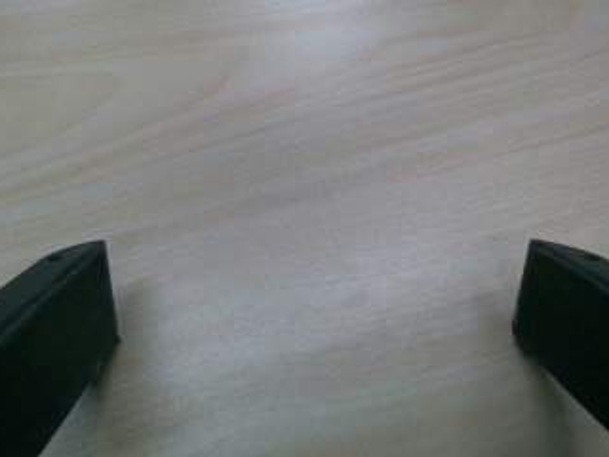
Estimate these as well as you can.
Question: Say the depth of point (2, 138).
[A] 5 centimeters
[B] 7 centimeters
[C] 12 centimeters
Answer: C

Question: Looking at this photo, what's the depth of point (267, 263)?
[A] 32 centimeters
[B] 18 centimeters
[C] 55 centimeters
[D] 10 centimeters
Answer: D

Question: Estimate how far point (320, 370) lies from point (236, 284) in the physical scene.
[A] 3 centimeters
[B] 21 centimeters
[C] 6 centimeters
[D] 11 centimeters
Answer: A

